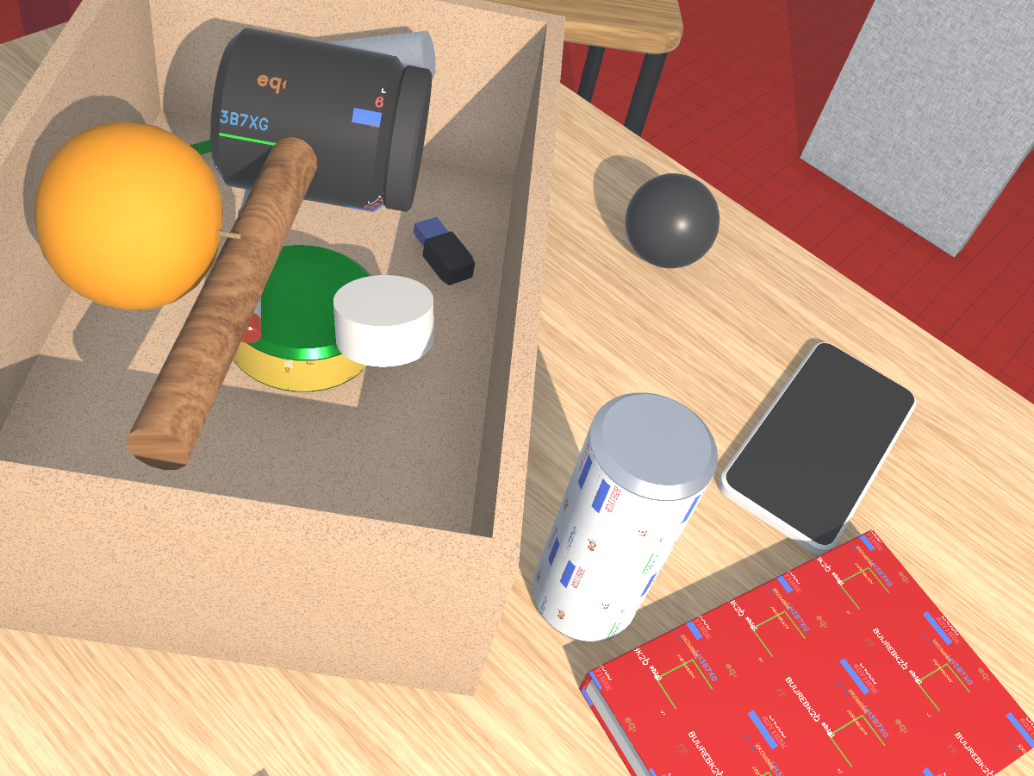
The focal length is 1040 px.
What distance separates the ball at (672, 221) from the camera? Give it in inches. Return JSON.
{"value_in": 24.9}

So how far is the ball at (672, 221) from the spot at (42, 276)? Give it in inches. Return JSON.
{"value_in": 14.1}

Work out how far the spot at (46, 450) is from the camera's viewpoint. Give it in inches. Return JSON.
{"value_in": 20.2}

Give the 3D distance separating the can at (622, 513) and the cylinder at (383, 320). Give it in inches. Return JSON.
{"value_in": 6.6}

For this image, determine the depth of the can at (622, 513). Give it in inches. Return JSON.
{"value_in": 16.2}

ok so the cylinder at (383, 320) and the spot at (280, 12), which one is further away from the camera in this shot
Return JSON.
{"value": "spot at (280, 12)"}

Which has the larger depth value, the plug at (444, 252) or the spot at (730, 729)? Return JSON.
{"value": "plug at (444, 252)"}

